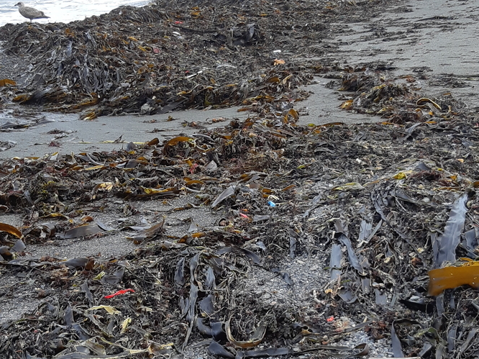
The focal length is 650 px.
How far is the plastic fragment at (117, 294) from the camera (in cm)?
279.7
